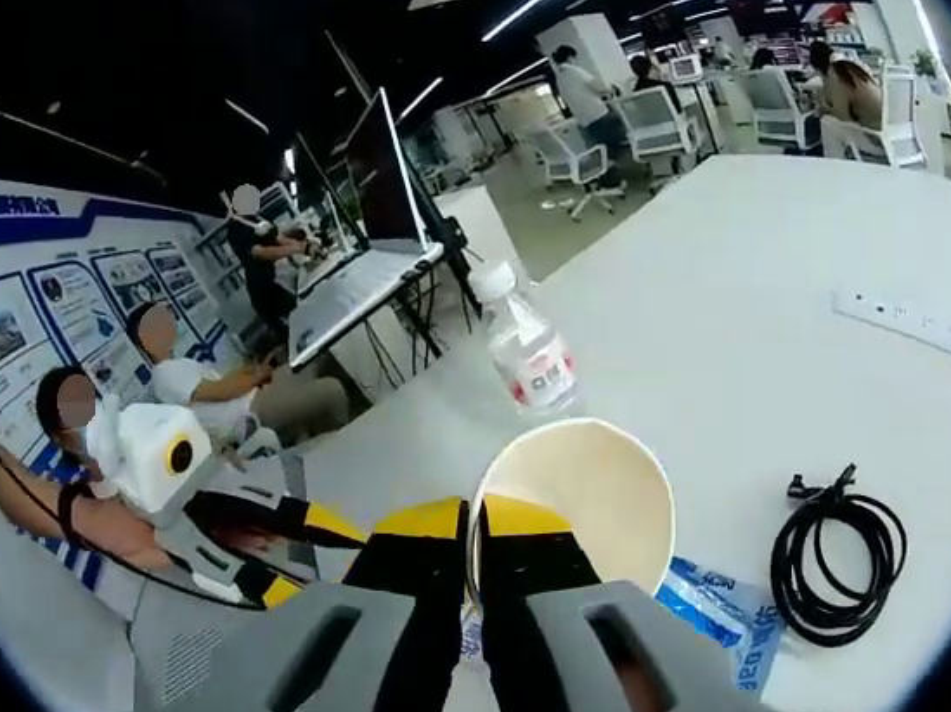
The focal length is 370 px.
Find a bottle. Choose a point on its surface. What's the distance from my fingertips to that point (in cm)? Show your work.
Where the fingertips would meet: at (492, 482), depth ≈ 12.8 cm
Bottle: at (532, 356), depth ≈ 25.9 cm
Ahead = object depth - fingertip depth = 25.9 - 12.8 = 13.1 cm
Right of the fingertips ≈ 3.9 cm
Down from the fingertips ≈ -3.9 cm
Straight-line distance = sqrt(ahead^2 + right^2 + down^2) = sqrt(13.1^2 + 3.9^2 + (-3.9)^2) = 14.2 cm
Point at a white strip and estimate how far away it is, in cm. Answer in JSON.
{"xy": [435, 84], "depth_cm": 435.9}
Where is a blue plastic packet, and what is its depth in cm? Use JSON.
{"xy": [700, 603], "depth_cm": 13.2}
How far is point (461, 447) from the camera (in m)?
0.375
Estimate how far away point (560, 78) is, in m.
2.911
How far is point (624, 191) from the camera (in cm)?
303.2
